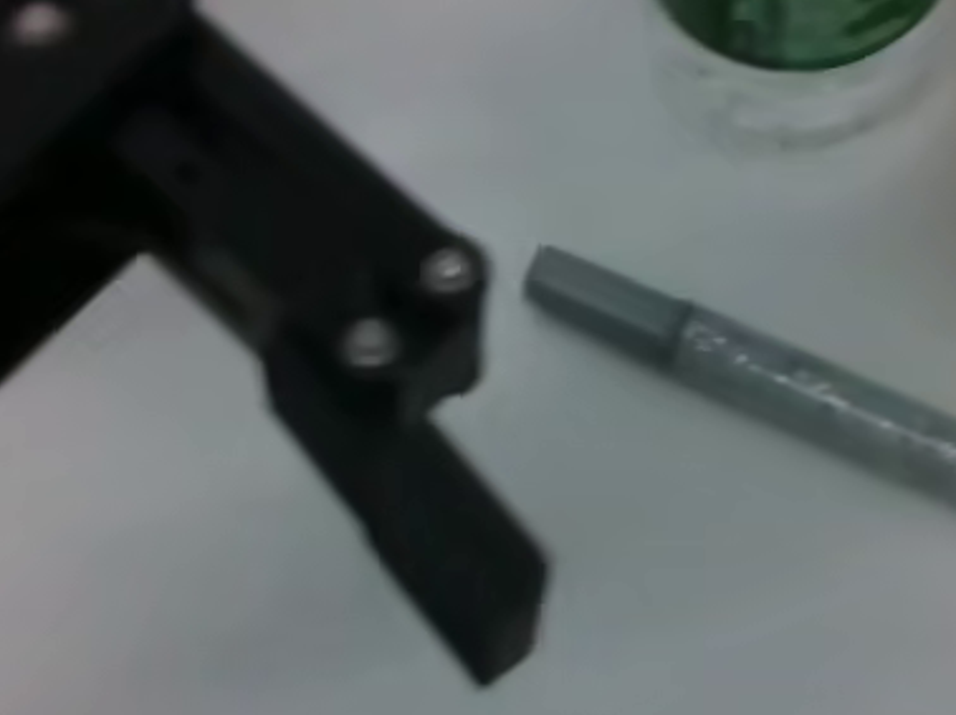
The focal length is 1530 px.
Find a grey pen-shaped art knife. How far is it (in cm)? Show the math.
Location: (845, 413)
Opposite edges: (838, 456), (871, 382)
Apparent size = √((871 - 838)² + (456 - 382)²) = 81 px
Real size ≈ 1.5 cm
Distance = focal length × real size / apparent size = 1530 × 1.5 / 81 = 28.3 cm
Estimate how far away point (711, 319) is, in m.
0.28
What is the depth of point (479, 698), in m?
0.28
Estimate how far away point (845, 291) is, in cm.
29.5
